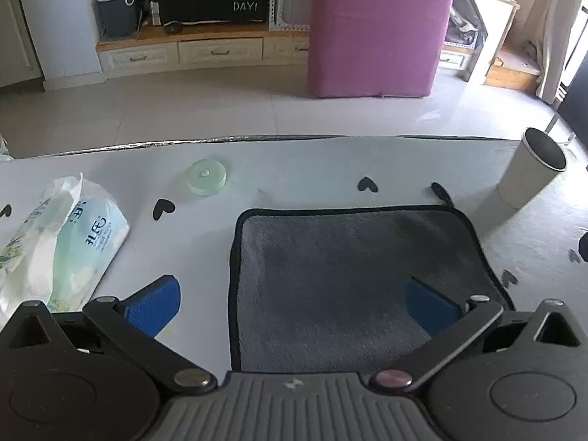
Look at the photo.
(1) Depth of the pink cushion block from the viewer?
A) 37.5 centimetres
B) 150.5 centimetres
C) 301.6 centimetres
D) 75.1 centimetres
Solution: B)
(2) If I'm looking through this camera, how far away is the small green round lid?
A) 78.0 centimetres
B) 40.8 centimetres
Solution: B)
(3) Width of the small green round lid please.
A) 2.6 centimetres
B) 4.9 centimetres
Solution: B)
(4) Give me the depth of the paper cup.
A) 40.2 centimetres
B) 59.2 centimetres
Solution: A)
